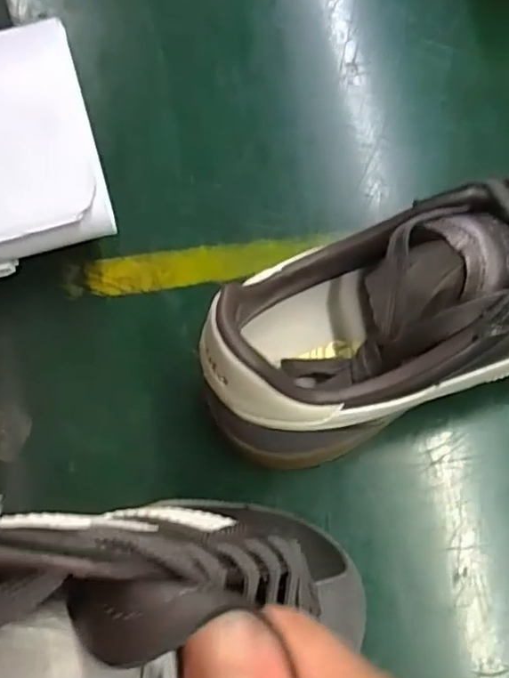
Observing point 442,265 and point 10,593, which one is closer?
point 10,593

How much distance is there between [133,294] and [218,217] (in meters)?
0.06

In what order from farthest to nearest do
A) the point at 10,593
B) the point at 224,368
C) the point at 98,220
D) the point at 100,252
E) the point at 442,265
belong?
the point at 100,252 → the point at 98,220 → the point at 442,265 → the point at 224,368 → the point at 10,593

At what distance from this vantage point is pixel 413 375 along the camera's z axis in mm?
221

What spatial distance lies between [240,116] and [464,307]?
0.20 meters

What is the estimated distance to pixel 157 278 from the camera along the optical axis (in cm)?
32.6

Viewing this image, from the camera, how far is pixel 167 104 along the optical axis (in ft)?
1.17

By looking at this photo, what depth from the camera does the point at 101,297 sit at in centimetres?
32.2

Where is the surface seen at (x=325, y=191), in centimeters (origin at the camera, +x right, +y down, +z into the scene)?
(4.0, -7.9, 35.2)

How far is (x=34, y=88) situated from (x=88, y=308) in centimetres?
10.3

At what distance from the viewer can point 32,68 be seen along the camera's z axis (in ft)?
1.05

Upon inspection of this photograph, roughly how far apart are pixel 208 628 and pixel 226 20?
0.37 m

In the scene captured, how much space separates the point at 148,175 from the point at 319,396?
180 millimetres

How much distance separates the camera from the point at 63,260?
0.33m

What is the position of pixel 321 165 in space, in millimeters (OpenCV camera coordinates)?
(39, -96, 360)

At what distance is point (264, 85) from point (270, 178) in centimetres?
5.8

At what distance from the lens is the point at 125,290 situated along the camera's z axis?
324mm

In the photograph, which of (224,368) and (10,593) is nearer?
(10,593)

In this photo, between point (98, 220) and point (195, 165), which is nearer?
point (98, 220)

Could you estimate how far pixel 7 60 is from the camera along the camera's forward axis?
12.61 inches

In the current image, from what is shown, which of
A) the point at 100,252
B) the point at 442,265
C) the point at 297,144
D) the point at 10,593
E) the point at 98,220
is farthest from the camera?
the point at 297,144

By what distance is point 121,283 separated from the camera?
326 millimetres

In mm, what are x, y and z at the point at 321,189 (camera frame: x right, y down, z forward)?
(38, -80, 352)
